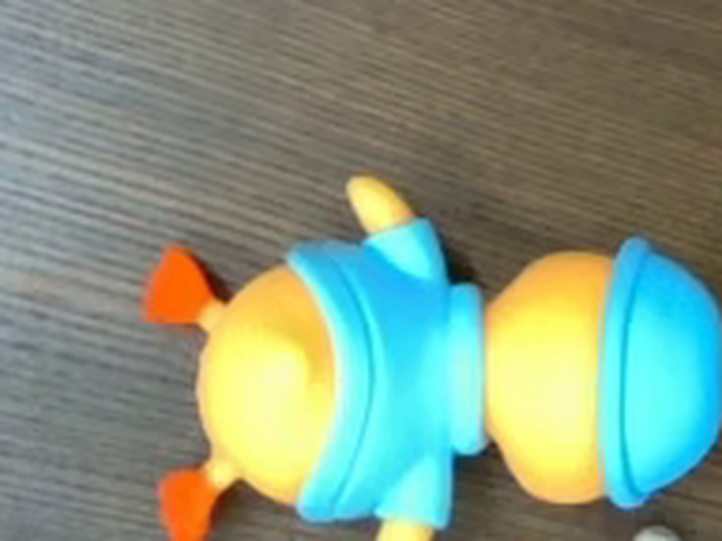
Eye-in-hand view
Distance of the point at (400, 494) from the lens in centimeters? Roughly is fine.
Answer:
Approximately 24 centimetres.
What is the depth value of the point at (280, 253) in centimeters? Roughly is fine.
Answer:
Maybe 28 centimetres.
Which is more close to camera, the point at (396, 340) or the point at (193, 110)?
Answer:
The closer one is the point at (396, 340).
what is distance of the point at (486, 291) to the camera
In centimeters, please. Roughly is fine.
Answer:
Its depth is about 28 centimetres.
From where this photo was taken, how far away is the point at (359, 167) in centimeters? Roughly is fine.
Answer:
Estimated at 28 centimetres.
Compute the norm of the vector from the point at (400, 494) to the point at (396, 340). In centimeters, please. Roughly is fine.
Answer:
~3 centimetres
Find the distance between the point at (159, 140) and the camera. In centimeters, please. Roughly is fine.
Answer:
The camera is 28 centimetres from the point at (159, 140).
